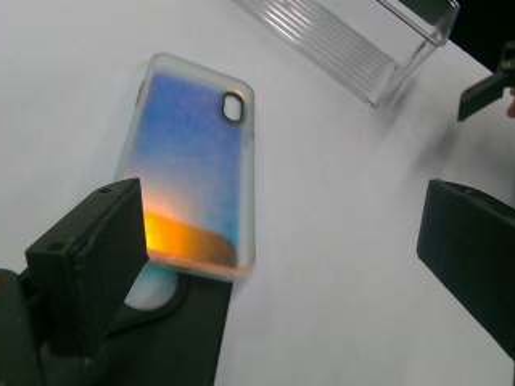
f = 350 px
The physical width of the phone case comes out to 80 millimetres.
